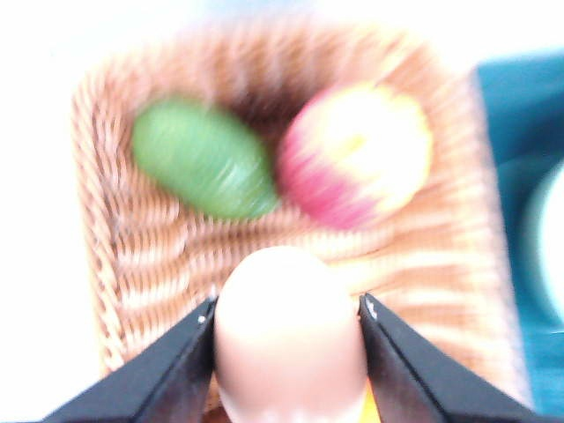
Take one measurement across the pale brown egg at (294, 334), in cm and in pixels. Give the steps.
Physical size ≈ 4.1 cm
Edges: (215, 334), (361, 334)
Size in the image = 361 − 215 = 146 px
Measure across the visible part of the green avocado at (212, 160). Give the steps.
Physical size ≈ 7.9 cm
Edges: (135, 122), (275, 192)
Size in the image = √((275 − 135)² + (192 − 122)²) = 157 px
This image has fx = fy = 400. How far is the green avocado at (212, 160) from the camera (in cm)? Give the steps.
Distance from the camera = focal length × physical size ÷ size in the image = 400 × 7.9 ÷ 157 = 20.1 cm
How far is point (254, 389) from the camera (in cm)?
10.3
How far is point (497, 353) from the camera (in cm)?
20.2
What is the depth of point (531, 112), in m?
0.27
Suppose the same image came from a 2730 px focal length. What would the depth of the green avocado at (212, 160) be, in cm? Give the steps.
Distance from the camera = focal length × physical size ÷ size in the image = 2730 × 7.9 ÷ 157 = 137.4 cm
